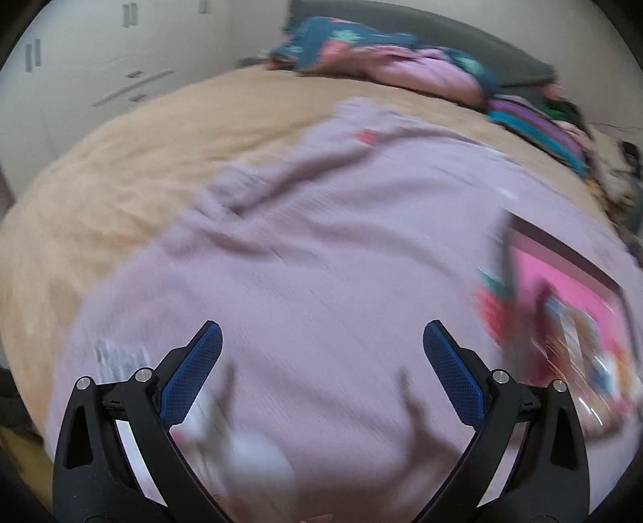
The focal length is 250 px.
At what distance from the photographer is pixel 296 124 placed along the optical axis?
0.41 meters

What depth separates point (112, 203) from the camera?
0.24 metres

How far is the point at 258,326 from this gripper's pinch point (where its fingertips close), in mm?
47

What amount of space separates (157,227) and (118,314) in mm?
100

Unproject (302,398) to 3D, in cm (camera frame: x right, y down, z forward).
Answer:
(-1.1, 8.0, 12.3)

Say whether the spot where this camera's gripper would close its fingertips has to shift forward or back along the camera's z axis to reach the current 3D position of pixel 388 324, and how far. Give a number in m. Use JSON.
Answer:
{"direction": "forward", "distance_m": 0.030}

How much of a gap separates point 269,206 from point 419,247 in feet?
0.45

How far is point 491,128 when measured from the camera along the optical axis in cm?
65.7

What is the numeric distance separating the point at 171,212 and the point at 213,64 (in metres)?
2.47

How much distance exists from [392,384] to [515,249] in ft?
0.74

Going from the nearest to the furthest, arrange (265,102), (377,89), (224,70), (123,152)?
(123,152), (265,102), (377,89), (224,70)

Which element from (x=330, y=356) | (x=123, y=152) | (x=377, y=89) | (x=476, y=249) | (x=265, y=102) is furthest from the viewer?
(x=377, y=89)

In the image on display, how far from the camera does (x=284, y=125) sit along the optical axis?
408 mm

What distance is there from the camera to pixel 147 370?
6.2 centimetres

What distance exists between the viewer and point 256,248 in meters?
0.19

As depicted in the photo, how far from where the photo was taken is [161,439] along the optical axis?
0.122ft

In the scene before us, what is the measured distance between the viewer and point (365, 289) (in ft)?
0.59

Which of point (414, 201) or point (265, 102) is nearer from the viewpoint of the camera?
point (414, 201)

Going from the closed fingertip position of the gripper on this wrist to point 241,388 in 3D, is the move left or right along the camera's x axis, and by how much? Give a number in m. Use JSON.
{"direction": "left", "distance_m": 0.047}

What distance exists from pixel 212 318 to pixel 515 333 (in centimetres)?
24.1

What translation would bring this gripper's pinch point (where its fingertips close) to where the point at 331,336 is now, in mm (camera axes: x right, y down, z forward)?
(6, 16, 22)

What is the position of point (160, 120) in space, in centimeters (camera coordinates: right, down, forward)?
(-42.0, -35.5, 46.9)

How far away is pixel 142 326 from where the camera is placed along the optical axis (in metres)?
0.14

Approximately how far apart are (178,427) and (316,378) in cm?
9.7

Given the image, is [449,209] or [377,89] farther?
[377,89]

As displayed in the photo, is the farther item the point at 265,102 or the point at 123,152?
the point at 265,102

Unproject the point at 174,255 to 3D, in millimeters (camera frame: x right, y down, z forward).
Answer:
(-124, -1, 182)
